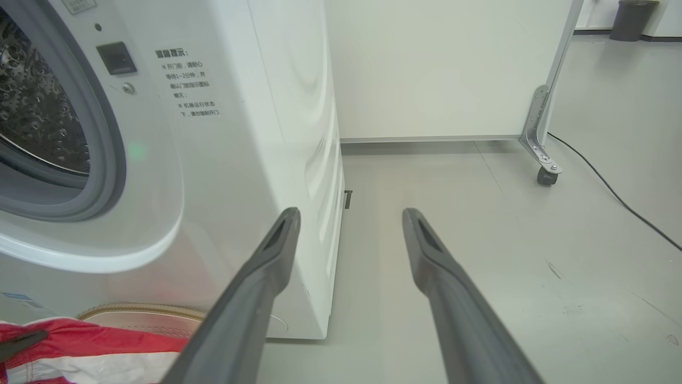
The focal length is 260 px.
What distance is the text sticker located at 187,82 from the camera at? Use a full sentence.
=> The picture puts the text sticker located at 187,82 at a depth of 16.8 cm.
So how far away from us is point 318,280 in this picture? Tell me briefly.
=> Point 318,280 lies at roughly 38.8 cm from the camera.
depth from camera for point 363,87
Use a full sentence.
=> Seen from the camera, point 363,87 lies at a depth of 74.9 cm.
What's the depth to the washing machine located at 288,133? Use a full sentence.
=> From the viewpoint of this photo, the washing machine located at 288,133 is 26.2 cm away.
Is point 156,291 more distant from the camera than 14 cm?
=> yes
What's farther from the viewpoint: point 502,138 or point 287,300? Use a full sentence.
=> Seen from the camera, of point 502,138 and point 287,300 the further one is point 502,138.
